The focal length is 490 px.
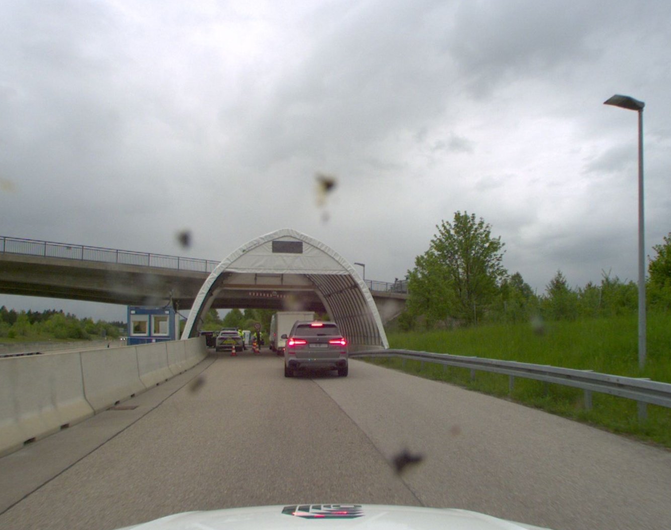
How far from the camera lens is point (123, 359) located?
10882 millimetres

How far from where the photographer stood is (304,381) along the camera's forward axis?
44.0ft

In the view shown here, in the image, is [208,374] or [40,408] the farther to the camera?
[208,374]

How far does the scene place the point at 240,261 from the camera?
82.0ft

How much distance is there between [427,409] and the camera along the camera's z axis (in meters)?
8.59

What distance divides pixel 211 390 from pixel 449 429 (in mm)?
6688

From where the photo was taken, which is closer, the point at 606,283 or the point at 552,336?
the point at 552,336

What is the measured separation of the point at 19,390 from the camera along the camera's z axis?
21.0 ft

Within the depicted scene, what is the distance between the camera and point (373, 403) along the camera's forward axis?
9.30 metres

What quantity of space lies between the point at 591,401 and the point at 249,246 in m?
19.1

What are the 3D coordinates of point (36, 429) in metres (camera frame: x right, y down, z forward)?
(-4.16, 2.25, 6.40)

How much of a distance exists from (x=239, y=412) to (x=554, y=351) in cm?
899

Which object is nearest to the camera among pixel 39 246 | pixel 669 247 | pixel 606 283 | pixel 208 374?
pixel 208 374

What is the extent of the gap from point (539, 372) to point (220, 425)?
20.4 feet

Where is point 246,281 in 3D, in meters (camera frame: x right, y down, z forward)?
(-6.44, 1.17, 34.88)

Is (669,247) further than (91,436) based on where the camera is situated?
Yes

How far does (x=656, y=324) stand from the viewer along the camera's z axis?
1194cm

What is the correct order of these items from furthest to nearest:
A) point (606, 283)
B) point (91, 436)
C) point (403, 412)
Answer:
point (606, 283), point (403, 412), point (91, 436)

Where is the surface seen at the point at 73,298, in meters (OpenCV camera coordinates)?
(-25.31, 3.20, 45.94)

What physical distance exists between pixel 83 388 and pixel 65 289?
37664 mm

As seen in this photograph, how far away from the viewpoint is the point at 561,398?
27.5ft

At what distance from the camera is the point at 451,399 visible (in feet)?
32.1

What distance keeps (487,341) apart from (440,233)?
82.4 ft
